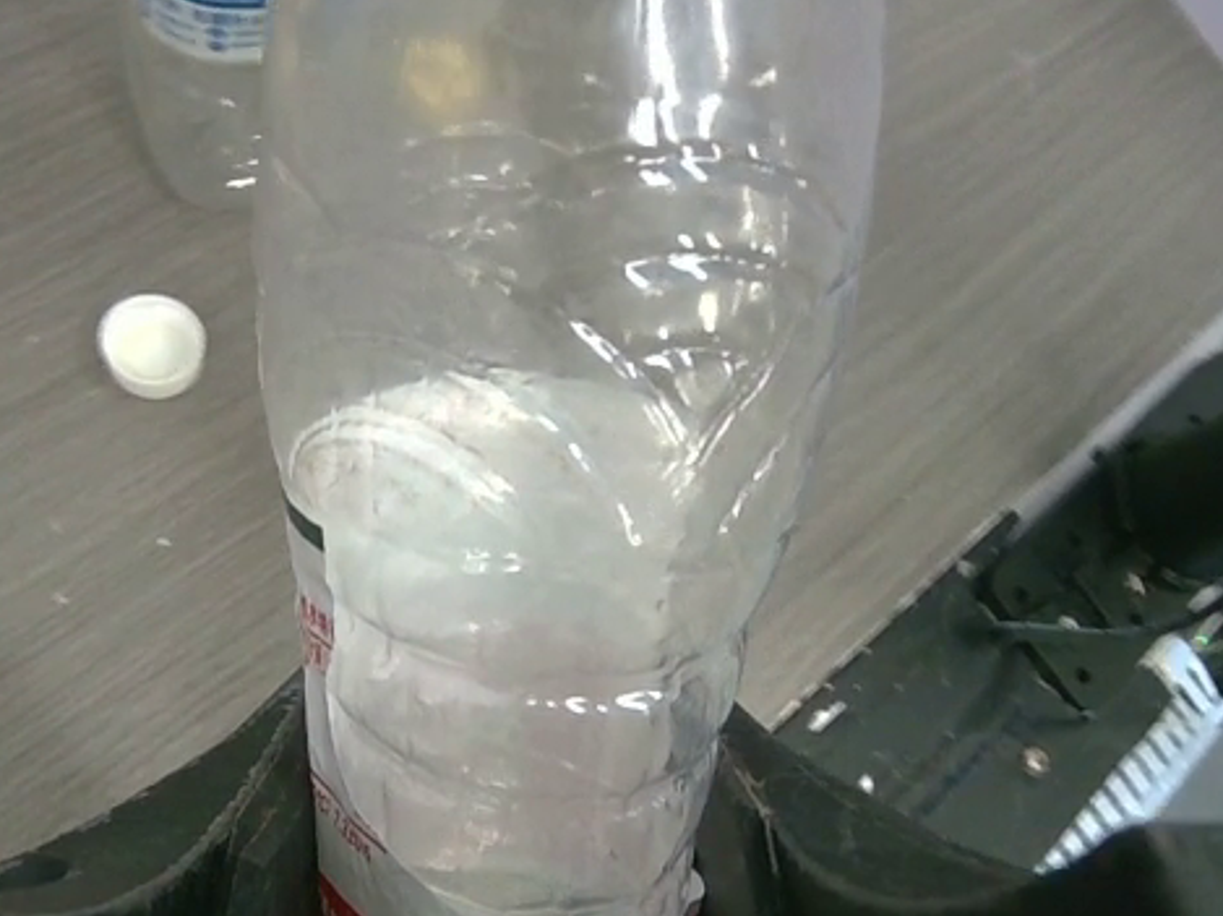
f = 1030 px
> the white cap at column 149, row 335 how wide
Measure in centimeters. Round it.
3
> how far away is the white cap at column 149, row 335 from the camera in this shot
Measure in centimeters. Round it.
32
